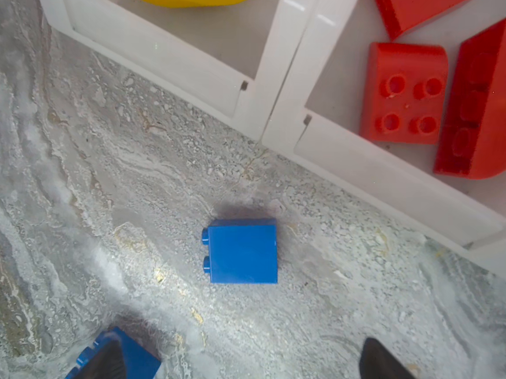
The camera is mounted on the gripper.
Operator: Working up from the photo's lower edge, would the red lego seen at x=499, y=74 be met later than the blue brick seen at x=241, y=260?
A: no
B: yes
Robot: B
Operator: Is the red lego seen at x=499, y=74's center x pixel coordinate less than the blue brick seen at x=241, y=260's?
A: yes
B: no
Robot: B
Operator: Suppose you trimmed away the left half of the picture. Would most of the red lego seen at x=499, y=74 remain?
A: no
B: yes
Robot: B
